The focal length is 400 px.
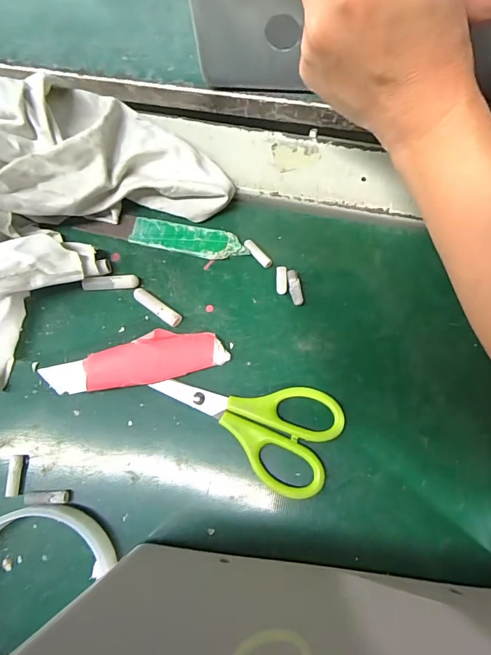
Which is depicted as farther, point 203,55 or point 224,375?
point 203,55

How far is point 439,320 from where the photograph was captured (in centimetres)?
23.3

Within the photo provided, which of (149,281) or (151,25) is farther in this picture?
(151,25)

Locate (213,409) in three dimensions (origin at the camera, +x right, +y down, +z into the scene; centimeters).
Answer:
(-1.8, 4.7, 22.3)

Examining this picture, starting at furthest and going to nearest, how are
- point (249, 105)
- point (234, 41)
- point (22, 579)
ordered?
1. point (249, 105)
2. point (234, 41)
3. point (22, 579)

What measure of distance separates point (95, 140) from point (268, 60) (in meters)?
0.130

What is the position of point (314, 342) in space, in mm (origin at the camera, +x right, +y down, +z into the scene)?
(41, 9, 234)

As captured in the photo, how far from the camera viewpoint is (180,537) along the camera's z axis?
210 mm

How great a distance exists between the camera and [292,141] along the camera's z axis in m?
0.264

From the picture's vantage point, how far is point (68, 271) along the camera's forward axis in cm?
23.7

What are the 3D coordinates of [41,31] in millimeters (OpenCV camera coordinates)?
(-162, -234, 325)

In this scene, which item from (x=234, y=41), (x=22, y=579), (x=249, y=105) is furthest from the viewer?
(x=249, y=105)

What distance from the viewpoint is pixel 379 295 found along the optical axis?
0.241 m

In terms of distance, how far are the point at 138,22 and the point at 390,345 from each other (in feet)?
1.043

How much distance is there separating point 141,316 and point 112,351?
3.1cm

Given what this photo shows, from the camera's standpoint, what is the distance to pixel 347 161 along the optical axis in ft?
0.845

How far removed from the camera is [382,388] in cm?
22.1

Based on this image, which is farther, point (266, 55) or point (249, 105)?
point (249, 105)

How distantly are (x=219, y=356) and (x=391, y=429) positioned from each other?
0.344 feet

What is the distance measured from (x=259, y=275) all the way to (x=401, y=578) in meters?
0.178

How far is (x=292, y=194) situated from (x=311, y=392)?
125mm

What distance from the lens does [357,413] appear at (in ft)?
0.714

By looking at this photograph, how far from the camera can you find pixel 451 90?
0.169 m
